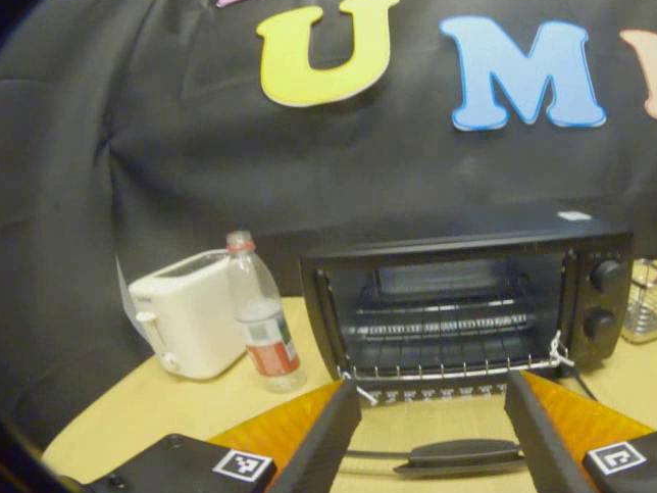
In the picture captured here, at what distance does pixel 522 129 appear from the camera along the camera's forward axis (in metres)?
0.537

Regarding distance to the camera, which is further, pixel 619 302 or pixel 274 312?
pixel 274 312

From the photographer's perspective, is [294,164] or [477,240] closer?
[477,240]

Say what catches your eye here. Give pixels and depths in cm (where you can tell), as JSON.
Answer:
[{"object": "metal utensil holder", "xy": [652, 301], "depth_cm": 26.5}, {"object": "plastic bottle", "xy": [261, 316], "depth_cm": 38.8}, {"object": "door handle", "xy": [463, 451]}, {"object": "white toaster", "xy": [186, 312], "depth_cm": 43.4}, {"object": "black electric oven", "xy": [467, 301]}]

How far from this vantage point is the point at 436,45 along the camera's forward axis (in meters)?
0.549

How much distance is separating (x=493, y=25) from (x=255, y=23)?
22.97 inches

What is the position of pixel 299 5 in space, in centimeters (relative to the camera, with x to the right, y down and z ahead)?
(-13.4, -67.0, 61.0)

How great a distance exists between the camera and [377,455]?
0.243 meters

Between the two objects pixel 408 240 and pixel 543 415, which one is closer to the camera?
pixel 543 415

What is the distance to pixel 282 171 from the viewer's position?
690mm

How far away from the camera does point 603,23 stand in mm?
399

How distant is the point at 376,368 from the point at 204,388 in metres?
0.279

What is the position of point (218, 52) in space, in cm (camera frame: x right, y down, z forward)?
(-33.1, -54.9, 67.9)

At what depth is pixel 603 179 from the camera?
0.503m

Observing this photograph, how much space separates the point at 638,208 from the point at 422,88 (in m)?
0.593

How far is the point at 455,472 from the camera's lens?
208mm

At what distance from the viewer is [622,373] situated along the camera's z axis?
0.242 metres

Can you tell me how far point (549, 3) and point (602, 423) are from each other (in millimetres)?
922
